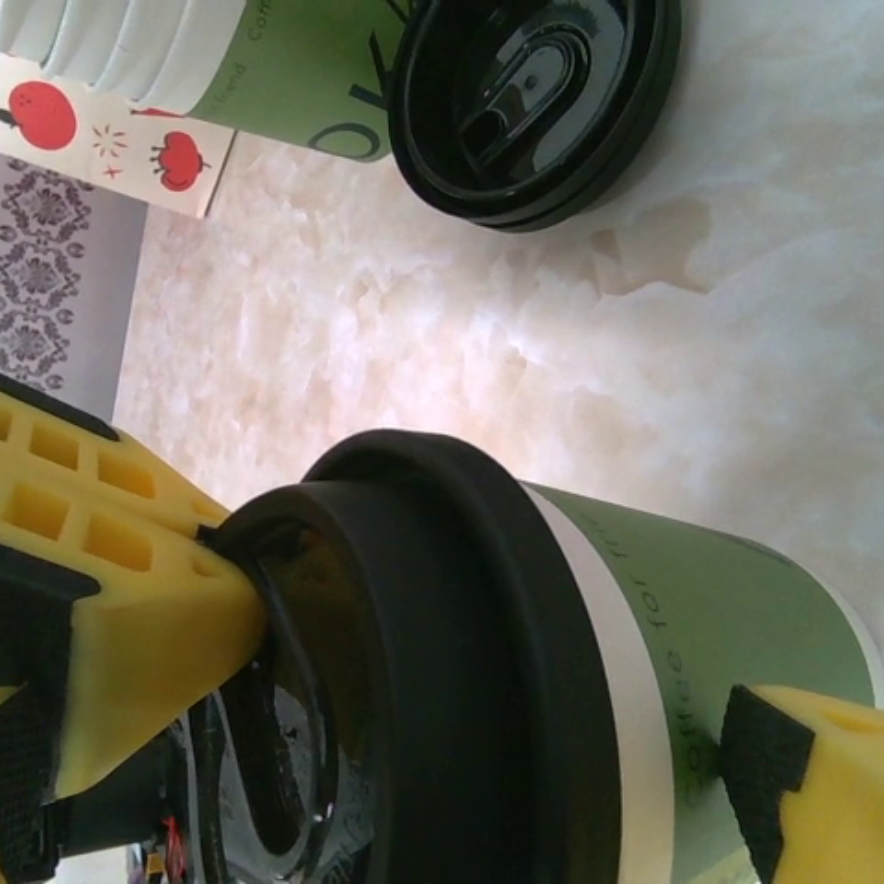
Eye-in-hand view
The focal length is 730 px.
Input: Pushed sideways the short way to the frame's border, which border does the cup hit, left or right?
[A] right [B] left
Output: [A]
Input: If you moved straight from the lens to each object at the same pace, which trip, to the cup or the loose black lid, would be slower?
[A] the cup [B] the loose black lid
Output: [B]
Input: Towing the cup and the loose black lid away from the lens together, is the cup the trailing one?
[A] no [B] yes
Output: [B]
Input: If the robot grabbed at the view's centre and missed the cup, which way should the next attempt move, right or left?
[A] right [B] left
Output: [A]
